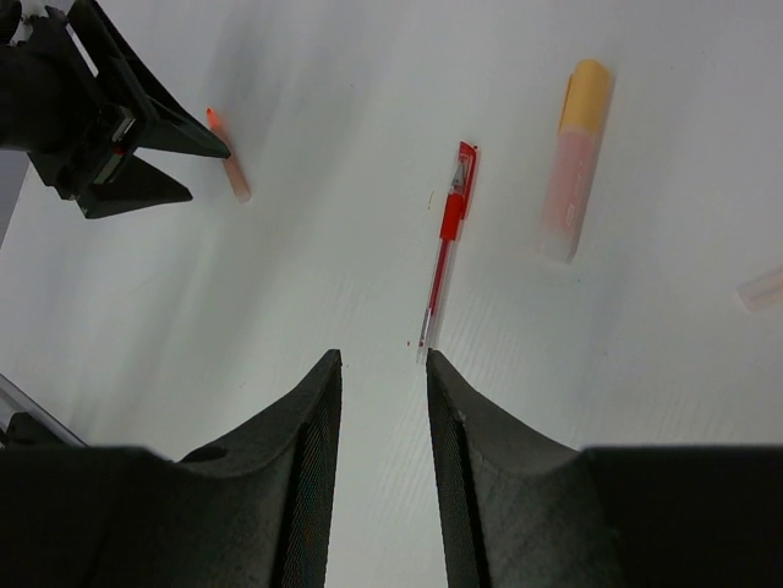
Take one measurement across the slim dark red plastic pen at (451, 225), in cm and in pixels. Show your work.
Physical size: about 14.4 cm
Endpoints: (418, 362), (471, 146)
Size in pixels = sqrt((471 - 418)^2 + (362 - 146)^2) = 222 px
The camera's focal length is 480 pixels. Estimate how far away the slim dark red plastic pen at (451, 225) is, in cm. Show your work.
Depth = focal length * physical size / size in pixels = 480 * 14.4 / 222 = 31.1 cm
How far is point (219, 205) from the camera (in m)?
0.412
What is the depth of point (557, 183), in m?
0.275
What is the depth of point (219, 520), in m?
0.050
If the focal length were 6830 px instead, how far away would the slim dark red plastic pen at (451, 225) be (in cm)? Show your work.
Depth = focal length * physical size / size in pixels = 6830 * 14.4 / 222 = 443.0 cm
